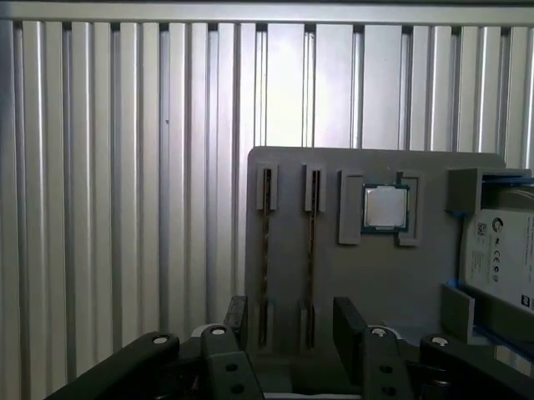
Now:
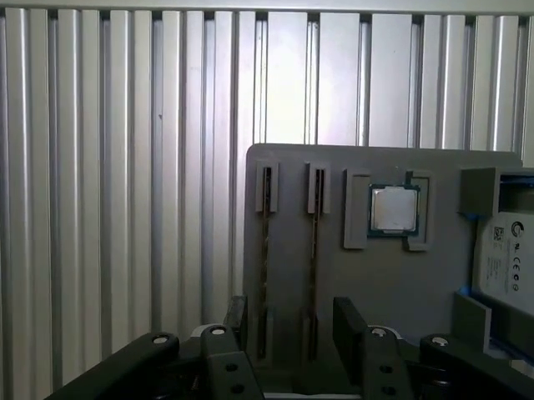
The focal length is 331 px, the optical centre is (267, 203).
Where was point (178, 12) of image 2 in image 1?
[183, 24]
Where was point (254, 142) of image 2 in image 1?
[255, 144]
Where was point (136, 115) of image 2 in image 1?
[144, 120]
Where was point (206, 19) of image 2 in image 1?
[210, 30]
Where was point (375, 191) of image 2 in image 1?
[367, 190]
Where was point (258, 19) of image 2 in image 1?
[258, 30]
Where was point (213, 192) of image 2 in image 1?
[216, 191]
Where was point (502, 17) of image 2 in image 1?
[486, 28]
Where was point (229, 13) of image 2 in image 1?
[232, 25]
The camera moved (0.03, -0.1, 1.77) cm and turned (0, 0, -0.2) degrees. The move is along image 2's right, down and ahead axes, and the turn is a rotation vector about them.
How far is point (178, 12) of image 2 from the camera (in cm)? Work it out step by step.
In image 1: (183, 24)
Lens distortion: small
Corrected for the turn = (183, 24) rotated by (0, 0, 0.2) degrees = (184, 24)
Disparity in y = 24 - 12 = 12 px
Pixels from centre = 24 - 203 = -179 px
Depth = (focal length * move down - pixels from centre * move ahead) / disparity = (331 * (-0.1) - (-179) * 1.77) / 12 = (-33.1 - (-316.83)) / 12 = 283.73 / 12 = 23.6 cm
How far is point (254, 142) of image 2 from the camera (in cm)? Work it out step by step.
In image 1: (255, 144)
Lens distortion: small
Corrected for the turn = (255, 144) rotated by (0, 0, 0.2) degrees = (255, 144)
Disparity in y = 144 - 142 = 2 px, too small to triangulate
Depth ≈ 25.0 cm
